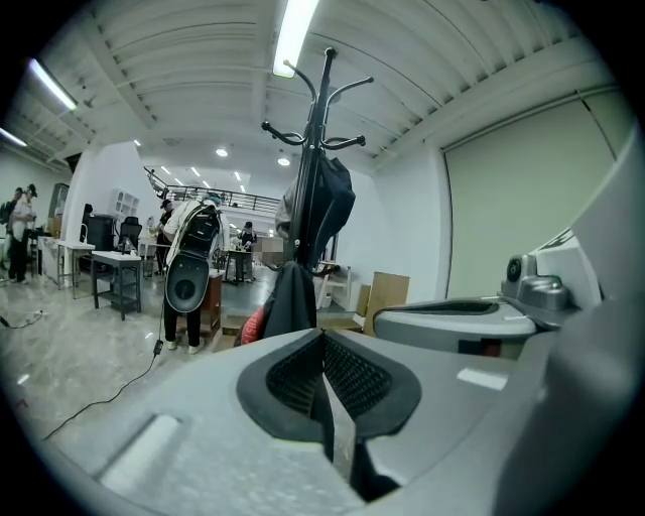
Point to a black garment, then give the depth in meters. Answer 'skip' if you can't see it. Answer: (290, 298), 0.20 metres
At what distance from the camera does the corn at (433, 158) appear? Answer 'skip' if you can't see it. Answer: skip
